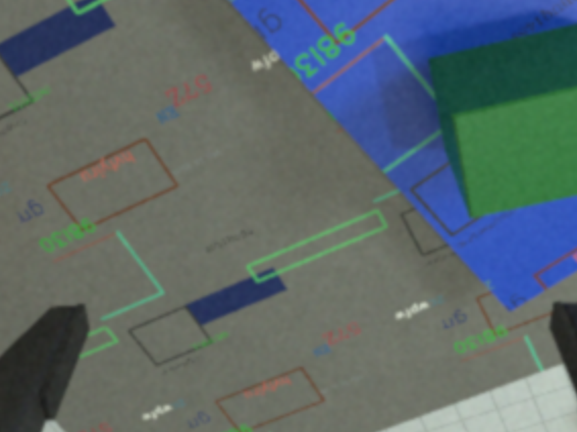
Prompt: depth of the block @ [537, 119]
Round it. Use a full sentence.
Response: The distance between the lens and the block @ [537, 119] is 24 centimetres.

Prompt: Any idea how far the block @ [537, 119] is from the spot at pixel [78, 41]? Round it. Use a full sentence.
Response: The distance separating the block @ [537, 119] and the spot at pixel [78, 41] is roughly 19 centimetres.

Prompt: What's the additional depth of the spot at pixel [437, 312] compared with the spot at pixel [490, 54]? Round it. Use a full sentence.
Response: The additional distance from the camera to the spot at pixel [437, 312], beyond the spot at pixel [490, 54], is 11 centimetres.

